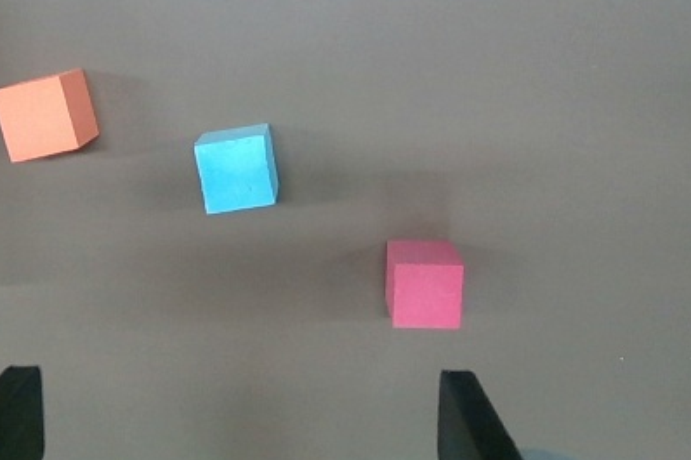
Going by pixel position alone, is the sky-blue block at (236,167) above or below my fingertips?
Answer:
Above
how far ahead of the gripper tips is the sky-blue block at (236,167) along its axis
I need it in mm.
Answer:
Around 387 mm
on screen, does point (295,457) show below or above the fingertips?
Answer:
Below
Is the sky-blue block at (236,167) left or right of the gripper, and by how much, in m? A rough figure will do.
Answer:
Left: 0.03 m
